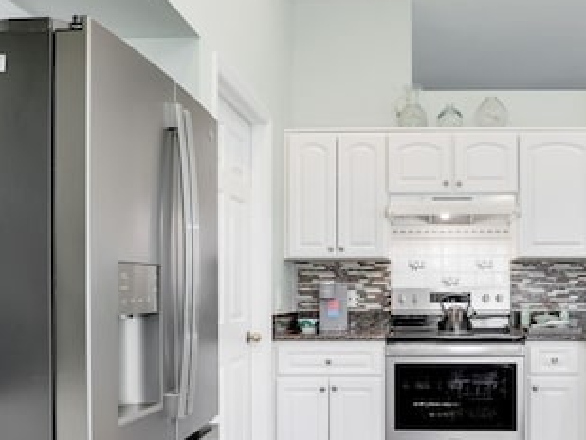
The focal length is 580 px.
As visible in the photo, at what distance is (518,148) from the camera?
3546mm

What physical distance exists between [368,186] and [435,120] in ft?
2.99

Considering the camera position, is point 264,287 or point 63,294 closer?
point 63,294

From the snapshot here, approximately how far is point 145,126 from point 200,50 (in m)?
0.88

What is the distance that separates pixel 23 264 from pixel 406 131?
106 inches

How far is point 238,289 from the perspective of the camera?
2.96m

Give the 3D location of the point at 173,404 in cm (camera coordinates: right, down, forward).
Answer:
(-31, 50, 159)

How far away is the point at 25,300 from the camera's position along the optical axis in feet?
4.44

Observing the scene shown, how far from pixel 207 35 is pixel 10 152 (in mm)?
1227

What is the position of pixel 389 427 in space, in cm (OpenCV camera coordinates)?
(53, 115, 308)

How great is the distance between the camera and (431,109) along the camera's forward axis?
4.19 metres

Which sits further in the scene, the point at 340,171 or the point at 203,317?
the point at 340,171

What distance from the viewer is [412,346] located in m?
3.12

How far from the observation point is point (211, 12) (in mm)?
2509

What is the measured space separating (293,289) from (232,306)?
3.58 ft

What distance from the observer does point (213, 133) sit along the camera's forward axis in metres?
2.14

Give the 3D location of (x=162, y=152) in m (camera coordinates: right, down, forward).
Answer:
(-0.33, -0.17, 1.67)

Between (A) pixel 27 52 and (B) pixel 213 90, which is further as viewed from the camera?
(B) pixel 213 90

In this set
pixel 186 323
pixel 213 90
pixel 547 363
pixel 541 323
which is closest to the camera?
pixel 186 323

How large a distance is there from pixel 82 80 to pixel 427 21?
11.3 ft

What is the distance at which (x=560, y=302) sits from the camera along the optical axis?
145 inches

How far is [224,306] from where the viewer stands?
274cm

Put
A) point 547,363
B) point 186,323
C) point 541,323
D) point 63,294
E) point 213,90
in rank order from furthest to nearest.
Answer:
point 541,323 → point 547,363 → point 213,90 → point 186,323 → point 63,294
